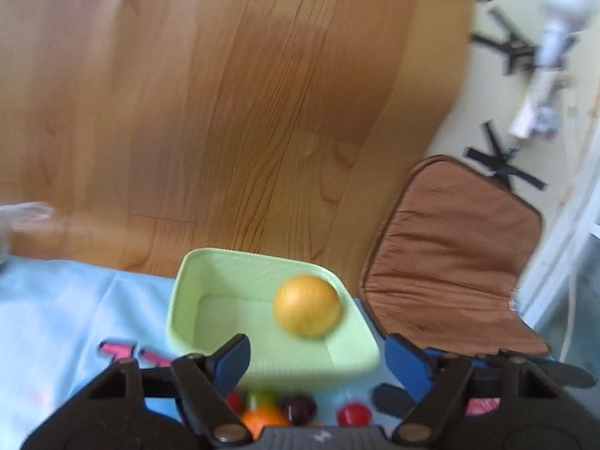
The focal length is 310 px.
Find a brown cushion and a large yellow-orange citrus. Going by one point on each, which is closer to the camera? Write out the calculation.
Brown cushion: pixel (452, 264), depth ≈ 47.6 cm
Large yellow-orange citrus: pixel (306, 305), depth ≈ 29.8 cm
Depths: 29.8 < 47.6
Answer: large yellow-orange citrus
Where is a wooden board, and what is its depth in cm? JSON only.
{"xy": [188, 105], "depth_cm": 27.2}
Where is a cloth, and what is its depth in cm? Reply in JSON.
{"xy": [63, 314], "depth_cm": 21.2}
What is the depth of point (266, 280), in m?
0.34
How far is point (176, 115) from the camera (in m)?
0.28
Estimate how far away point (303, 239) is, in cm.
41.1
